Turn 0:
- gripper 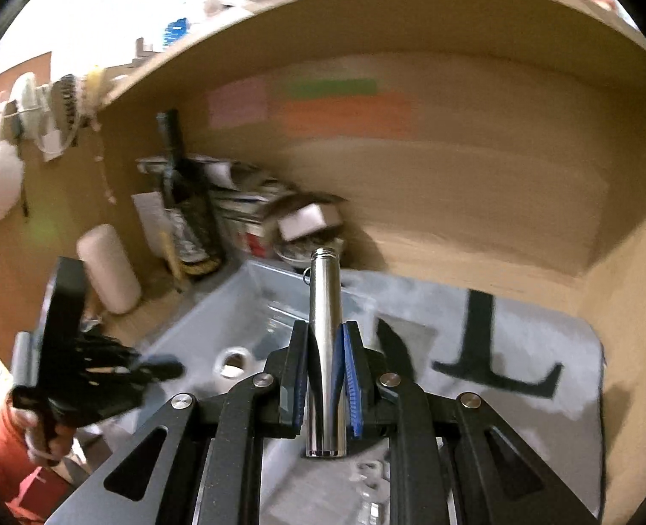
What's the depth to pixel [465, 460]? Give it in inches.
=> 1.8 inches.
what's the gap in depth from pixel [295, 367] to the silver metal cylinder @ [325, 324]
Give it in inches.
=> 1.0 inches.
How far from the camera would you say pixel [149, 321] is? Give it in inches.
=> 14.0 inches.
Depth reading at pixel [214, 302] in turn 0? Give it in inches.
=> 10.7 inches.
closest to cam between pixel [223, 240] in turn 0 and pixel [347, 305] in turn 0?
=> Pixel [347, 305] in turn 0.
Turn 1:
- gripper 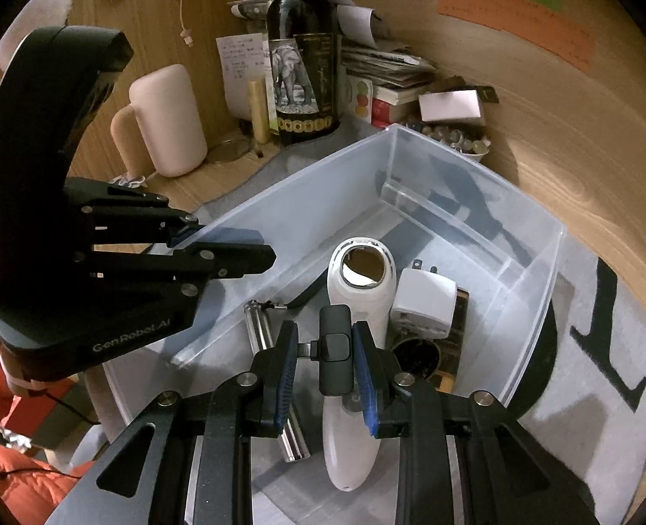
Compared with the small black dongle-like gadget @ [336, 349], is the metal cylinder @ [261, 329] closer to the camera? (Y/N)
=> N.
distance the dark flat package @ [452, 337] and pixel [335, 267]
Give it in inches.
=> 3.4 inches.
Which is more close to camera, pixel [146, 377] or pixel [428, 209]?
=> Pixel [146, 377].
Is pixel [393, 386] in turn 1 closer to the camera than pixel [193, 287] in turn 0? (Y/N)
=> Y.
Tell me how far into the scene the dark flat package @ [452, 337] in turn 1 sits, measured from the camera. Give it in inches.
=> 5.8 inches.
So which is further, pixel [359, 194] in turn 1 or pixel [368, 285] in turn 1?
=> Pixel [359, 194] in turn 1.
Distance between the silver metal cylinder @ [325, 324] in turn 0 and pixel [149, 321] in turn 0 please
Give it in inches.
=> 15.0 inches.
